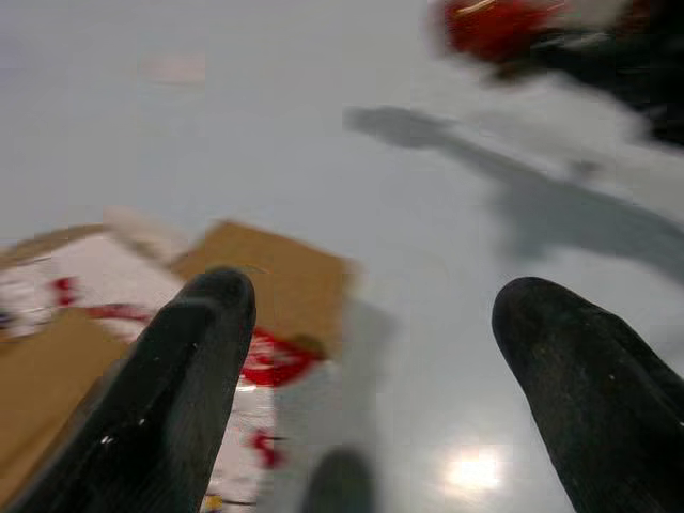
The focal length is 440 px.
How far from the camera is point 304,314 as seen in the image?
0.151 metres

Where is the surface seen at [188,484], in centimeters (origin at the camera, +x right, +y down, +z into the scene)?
(-2.5, 3.6, 6.8)

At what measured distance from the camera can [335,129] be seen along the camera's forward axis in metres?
0.290

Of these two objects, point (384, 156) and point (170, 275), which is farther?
point (384, 156)

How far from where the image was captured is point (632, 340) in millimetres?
72

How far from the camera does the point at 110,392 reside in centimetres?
6.0

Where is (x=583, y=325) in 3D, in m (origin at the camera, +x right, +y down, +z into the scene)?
(0.042, 0.012, 0.077)

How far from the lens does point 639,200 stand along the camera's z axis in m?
0.298

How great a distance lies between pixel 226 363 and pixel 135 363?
0.021 m

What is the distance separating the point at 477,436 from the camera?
0.153 metres

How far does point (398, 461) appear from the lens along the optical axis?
0.143 meters

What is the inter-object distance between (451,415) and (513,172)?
0.193m

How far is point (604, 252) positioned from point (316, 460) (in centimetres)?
20.4

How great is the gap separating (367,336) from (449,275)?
0.059m

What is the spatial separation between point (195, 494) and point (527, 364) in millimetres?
68

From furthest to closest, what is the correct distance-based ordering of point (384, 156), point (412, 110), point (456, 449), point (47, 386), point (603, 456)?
point (412, 110)
point (384, 156)
point (456, 449)
point (47, 386)
point (603, 456)

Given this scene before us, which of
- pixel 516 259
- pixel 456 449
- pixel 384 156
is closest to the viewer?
pixel 456 449

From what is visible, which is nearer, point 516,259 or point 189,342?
point 189,342

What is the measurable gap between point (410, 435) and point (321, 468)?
3.3 cm

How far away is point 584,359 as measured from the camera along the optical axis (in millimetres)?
72

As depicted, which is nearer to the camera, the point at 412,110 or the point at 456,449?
the point at 456,449

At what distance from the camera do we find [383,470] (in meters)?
0.140

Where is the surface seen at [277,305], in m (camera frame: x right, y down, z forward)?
(-0.024, 0.017, 0.155)
